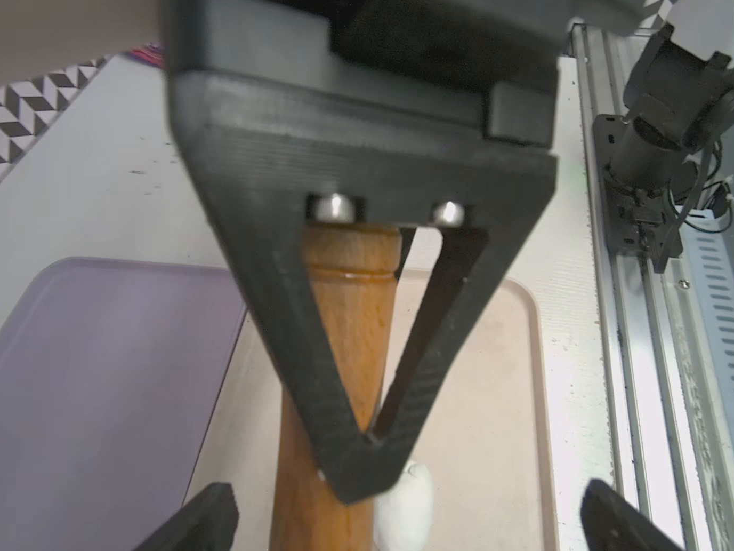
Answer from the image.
How far do the arm's fingertips sit from the wooden roller near (359,344)?
Answer: approximately 3.6 cm
